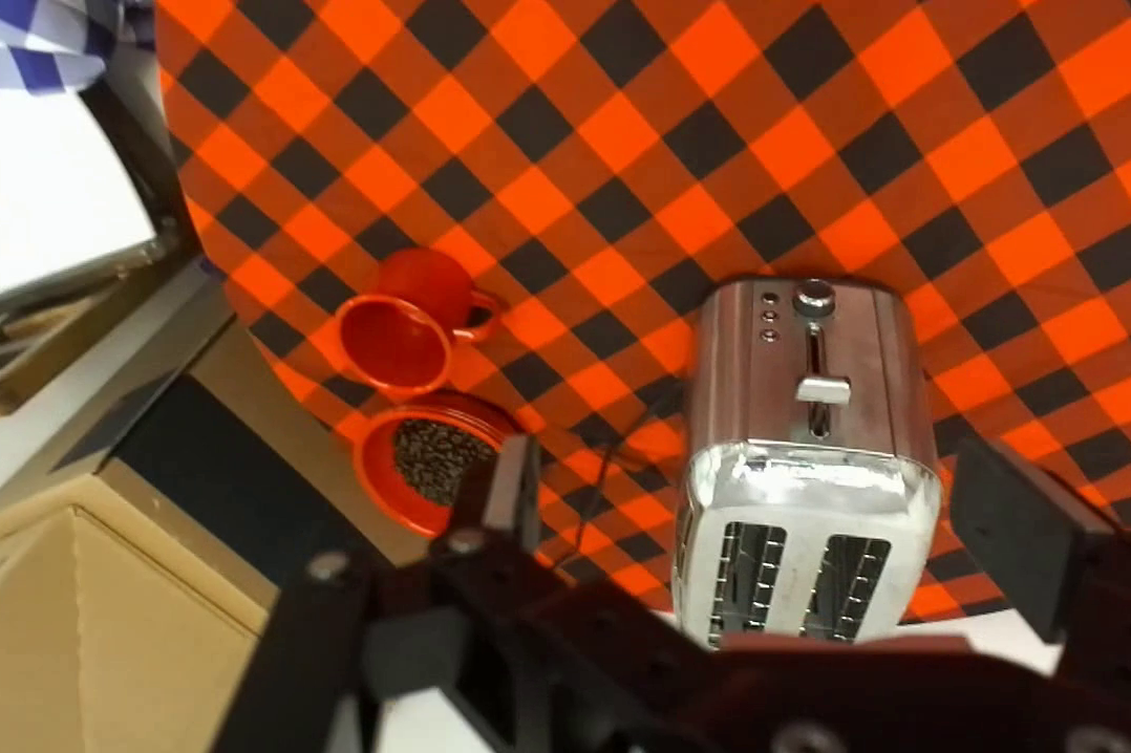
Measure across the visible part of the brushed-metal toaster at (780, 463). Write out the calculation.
Actual span ≈ 14.3 cm
Edges: (688, 455), (938, 477)
Apparent span = √((938 − 688)² + (477 − 455)²) = 251 px
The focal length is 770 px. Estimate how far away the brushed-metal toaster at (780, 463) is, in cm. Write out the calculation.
Depth = focal length × actual span / apparent span = 770 × 14.3 / 251 = 43.9 cm
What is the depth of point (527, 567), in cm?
11.1
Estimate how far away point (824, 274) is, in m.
0.55
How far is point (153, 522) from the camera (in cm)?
92.5
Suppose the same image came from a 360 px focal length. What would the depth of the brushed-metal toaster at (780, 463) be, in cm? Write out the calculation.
Depth = focal length × actual span / apparent span = 360 × 14.3 / 251 = 20.5 cm
